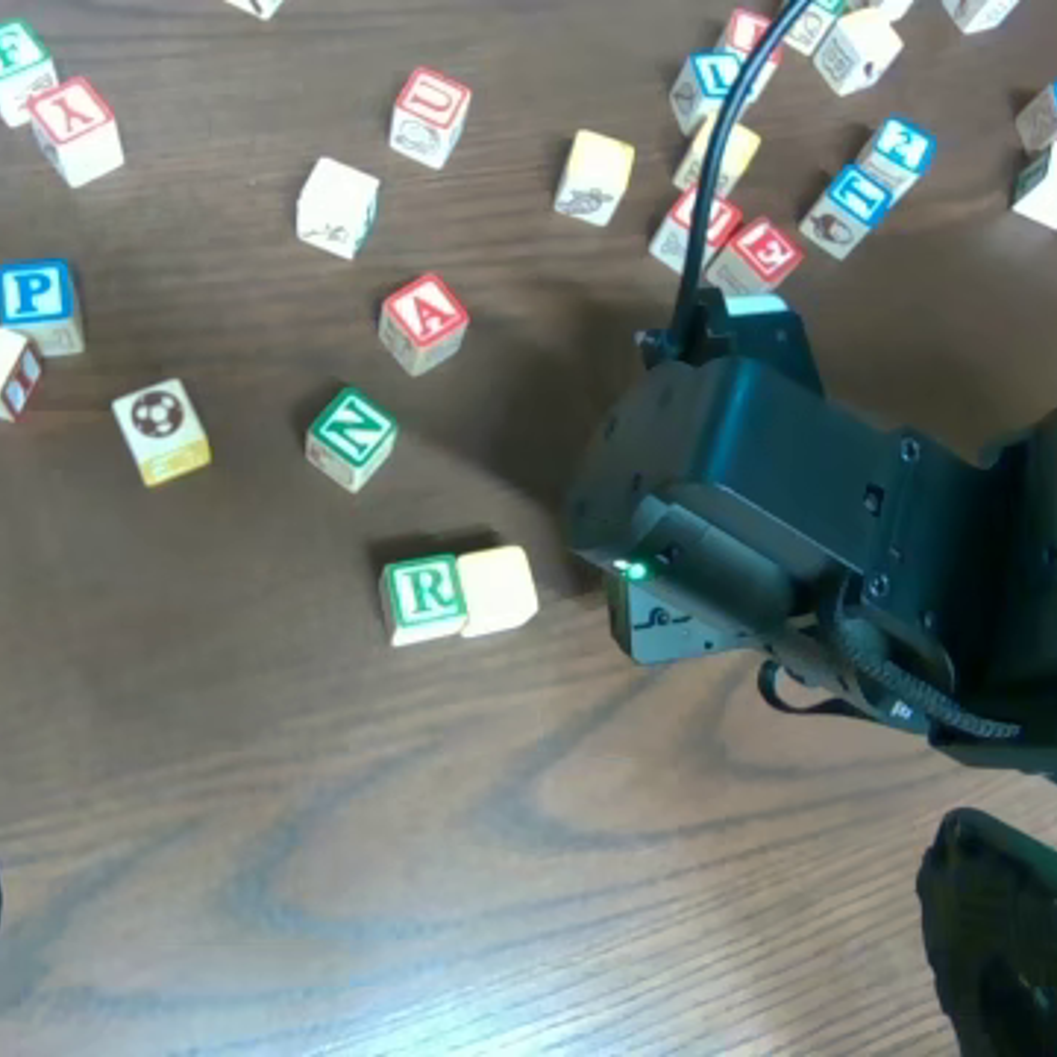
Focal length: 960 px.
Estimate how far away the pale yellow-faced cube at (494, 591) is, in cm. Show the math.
Actual size: about 3.4 cm
Endpoints: (485, 549), (503, 629)
Apparent size = sqrt((503 - 485)^2 + (629 - 549)^2) = 82 px
Depth = focal length * actual size / apparent size = 960 * 3.4 / 82 = 39.8 cm
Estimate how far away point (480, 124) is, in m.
0.507
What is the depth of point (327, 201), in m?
0.443
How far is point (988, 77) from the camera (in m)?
0.584
